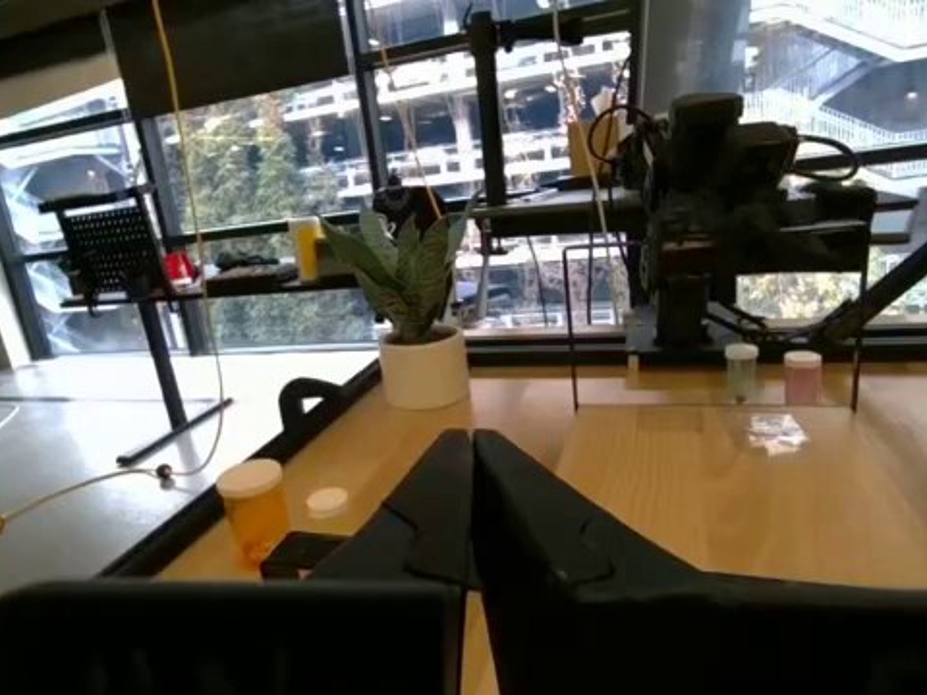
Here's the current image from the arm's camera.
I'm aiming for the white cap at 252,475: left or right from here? left
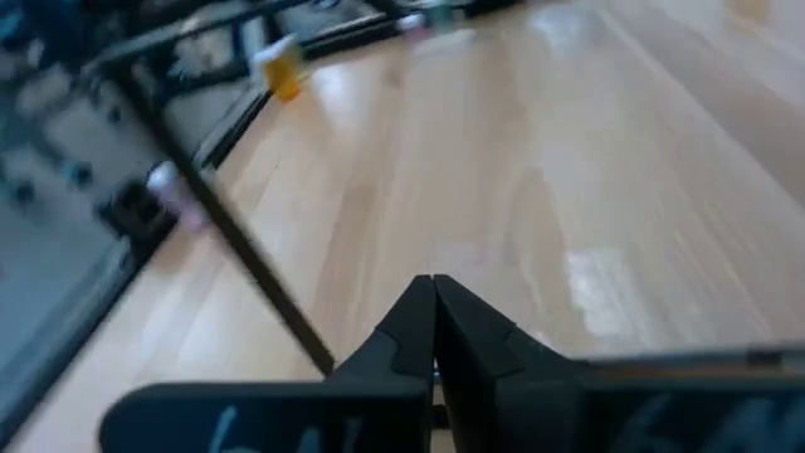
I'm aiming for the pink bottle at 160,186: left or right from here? left
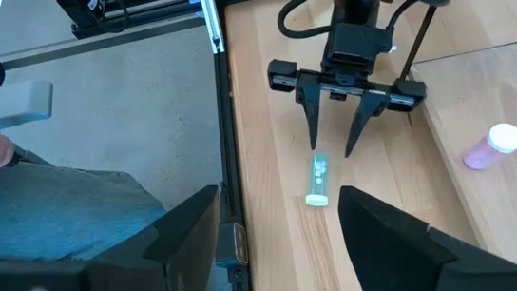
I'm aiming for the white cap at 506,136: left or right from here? right
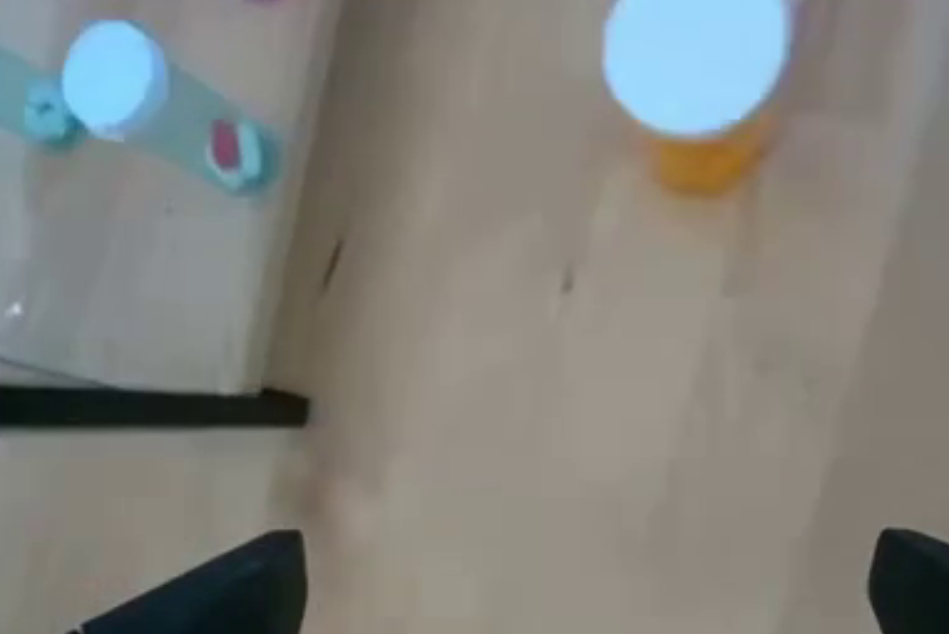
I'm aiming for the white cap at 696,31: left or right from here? right
